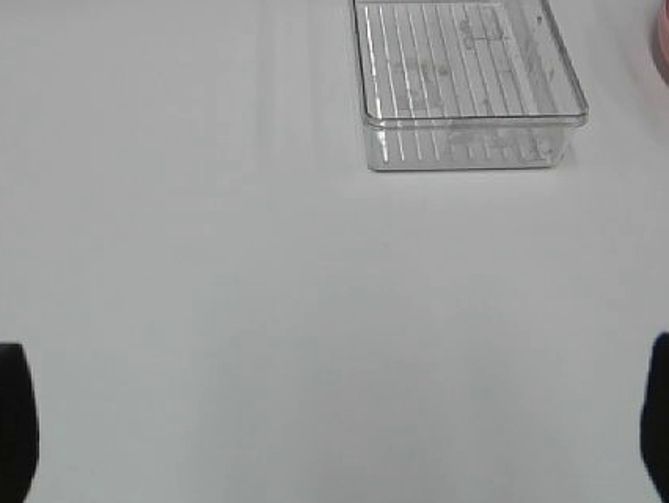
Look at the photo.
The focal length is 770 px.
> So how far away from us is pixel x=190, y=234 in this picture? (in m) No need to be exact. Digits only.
0.45
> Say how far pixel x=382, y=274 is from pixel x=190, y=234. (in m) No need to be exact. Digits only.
0.11
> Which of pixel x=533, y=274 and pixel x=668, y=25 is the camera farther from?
pixel x=668, y=25
